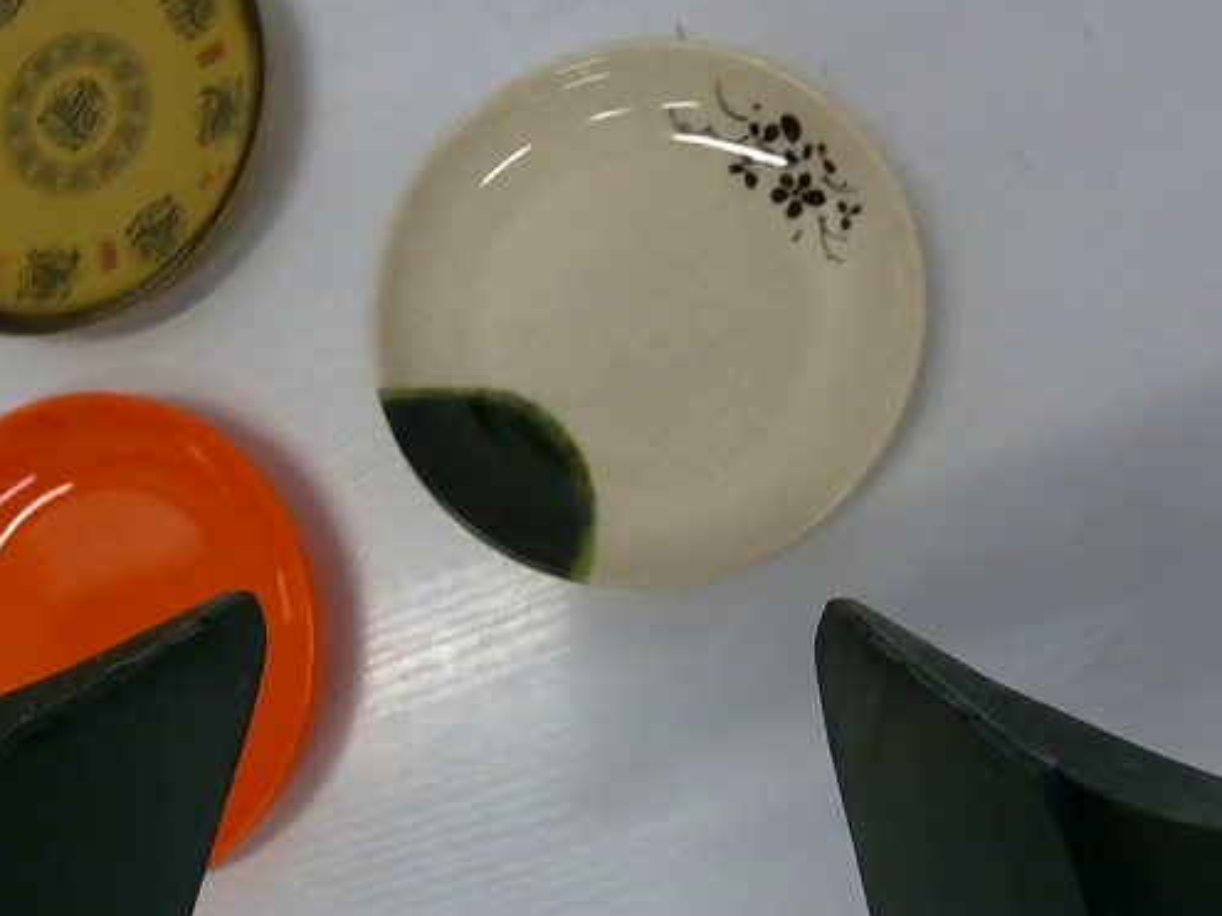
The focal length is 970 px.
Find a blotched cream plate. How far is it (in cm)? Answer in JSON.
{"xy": [657, 309], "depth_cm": 27.7}
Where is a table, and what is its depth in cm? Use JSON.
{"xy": [1144, 112], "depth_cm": 25.7}
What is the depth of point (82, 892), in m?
0.097
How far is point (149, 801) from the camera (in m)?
0.112
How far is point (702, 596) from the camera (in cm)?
26.8
